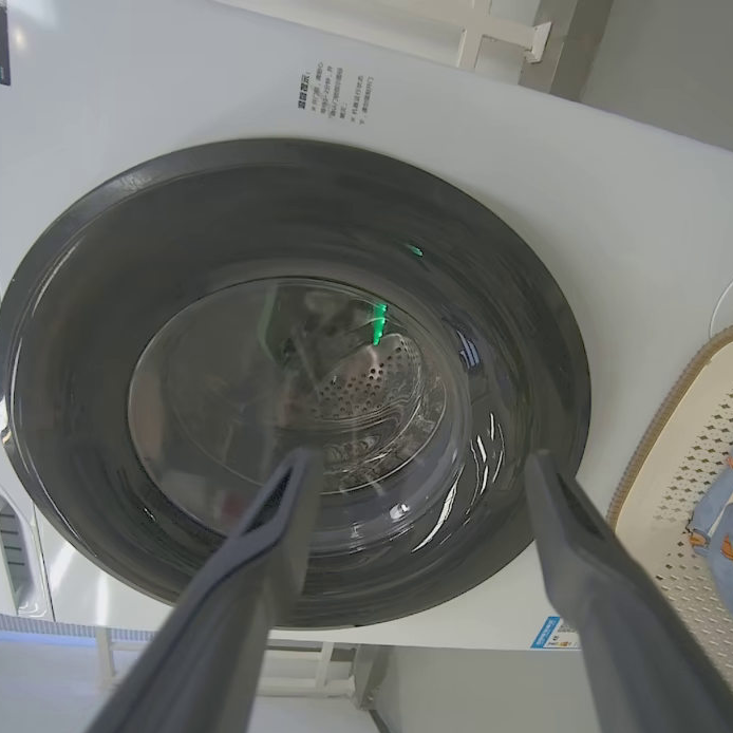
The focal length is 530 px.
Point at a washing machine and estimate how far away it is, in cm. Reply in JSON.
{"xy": [231, 241], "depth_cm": 35.0}
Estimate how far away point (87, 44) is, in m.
0.311
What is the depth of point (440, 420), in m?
0.498
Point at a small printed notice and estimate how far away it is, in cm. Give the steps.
Position in the image: (335, 88)
Endpoints: (299, 84), (371, 102)
Size in the image = √((371 − 299)² + (102 − 84)²) = 74 px
Physical size ≈ 4.7 cm
Depth = focal length × physical size / size in the image = 530 × 4.7 / 74 = 33.7 cm
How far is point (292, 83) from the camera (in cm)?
33.4
